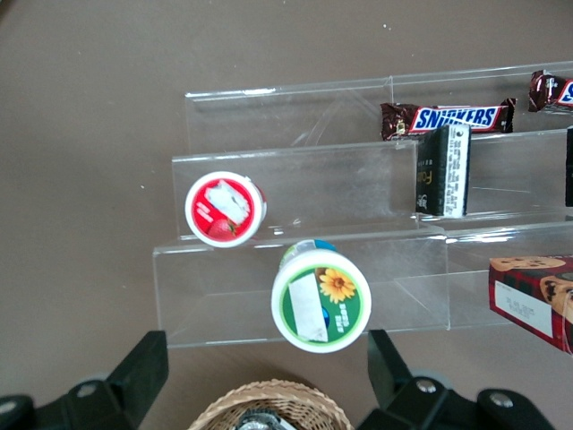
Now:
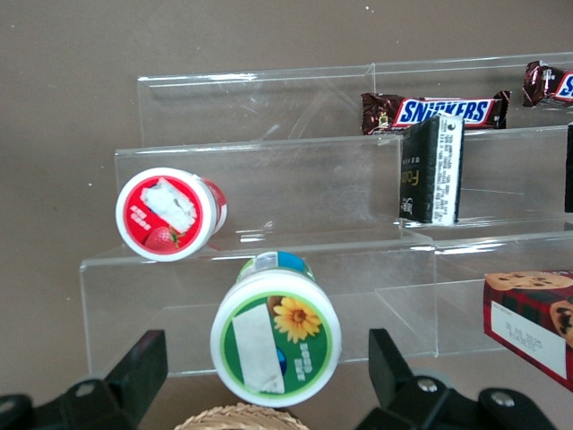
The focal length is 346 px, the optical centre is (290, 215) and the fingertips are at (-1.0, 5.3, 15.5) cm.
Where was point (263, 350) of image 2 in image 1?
[312, 309]
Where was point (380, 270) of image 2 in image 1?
[400, 255]
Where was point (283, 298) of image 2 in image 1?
[326, 269]
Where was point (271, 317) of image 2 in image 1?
[318, 283]
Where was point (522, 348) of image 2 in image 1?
[519, 317]
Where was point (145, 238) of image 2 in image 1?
[208, 229]
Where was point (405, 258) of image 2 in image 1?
[420, 245]
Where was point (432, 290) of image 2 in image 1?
[445, 276]
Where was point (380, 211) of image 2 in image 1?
[398, 207]
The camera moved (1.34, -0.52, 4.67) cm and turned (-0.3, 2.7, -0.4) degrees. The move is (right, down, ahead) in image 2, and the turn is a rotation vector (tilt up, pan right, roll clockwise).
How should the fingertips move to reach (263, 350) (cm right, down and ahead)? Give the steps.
Match in image 1: (312, 309)
Lens distortion: small
With the camera's turn undone = (312, 309) rotated by (0.3, -2.7, 0.4) degrees = (295, 307)
Shift in y = 307 - 350 = -43 px
Pixels from centre = 307 - 215 = 92 px
Depth = (focal length * move down - pixels from centre * move ahead) / shift = (346 * (-0.52) - 92 * 4.67) / (-43) = (-179.92 - 429.64) / (-43) = -609.56 / (-43) = 14.2 cm
Right of the camera = (x - centre x) * depth / focal length = (263 - 290) * 14.2 / 346 = -1.1 cm
Down from the camera = (y - centre y) * depth / focal length = (350 - 215) * 14.2 / 346 = 5.5 cm
From the fingertips = (right, down, depth) - fingertips = (-1.1, 5.5, 14.2) - (-1.0, 5.3, 15.5) = (-0.1, 0.2, -1.3) cm
Between the fingers? yes
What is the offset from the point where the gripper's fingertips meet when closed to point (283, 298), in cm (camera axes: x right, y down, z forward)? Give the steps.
Match in image 1: (326, 269)
Lens distortion: small
With the camera's turn undone = (326, 269) rotated by (0.3, -2.7, 0.4) degrees = (309, 267)
Shift in y = 267 - 298 = -31 px
Pixels from centre = 267 - 215 = 52 px
Depth = (focal length * move down - pixels from centre * move ahead) / shift = (346 * (-0.52) - 52 * 4.67) / (-31) = (-179.92 - 242.84) / (-31) = -422.76 / (-31) = 13.6 cm
Right of the camera = (x - centre x) * depth / focal length = (283 - 290) * 13.6 / 346 = -0.3 cm
Down from the camera = (y - centre y) * depth / focal length = (298 - 215) * 13.6 / 346 = 3.3 cm
From the fingertips = (right, down, depth) - fingertips = (-0.3, 3.3, 13.6) - (-1.0, 5.3, 15.5) = (0.7, -2.0, -1.9) cm
Between the fingers? no
